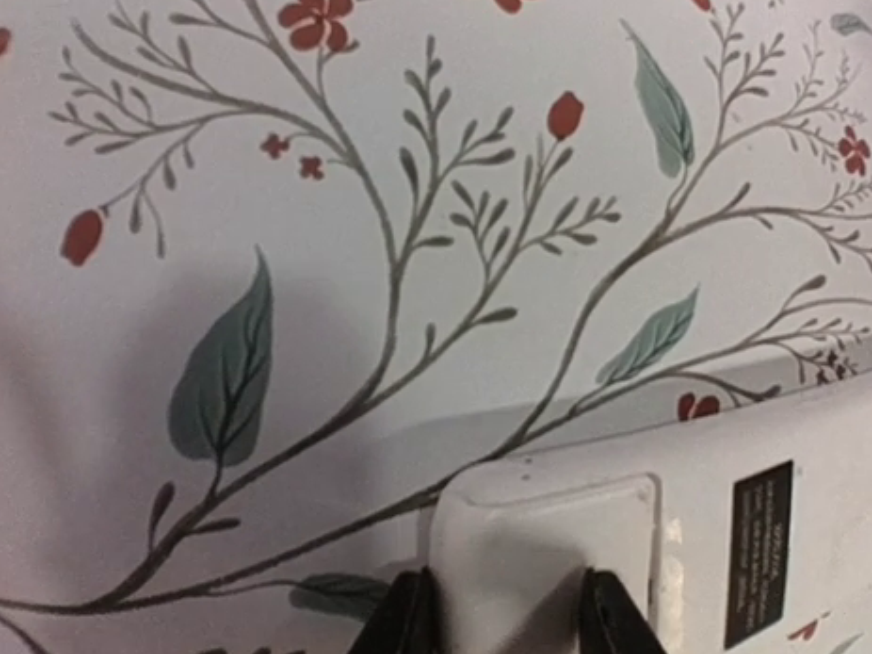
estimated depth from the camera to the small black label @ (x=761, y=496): 11 cm
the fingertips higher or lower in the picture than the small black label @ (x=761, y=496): Lower
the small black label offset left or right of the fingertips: Right: 5 cm
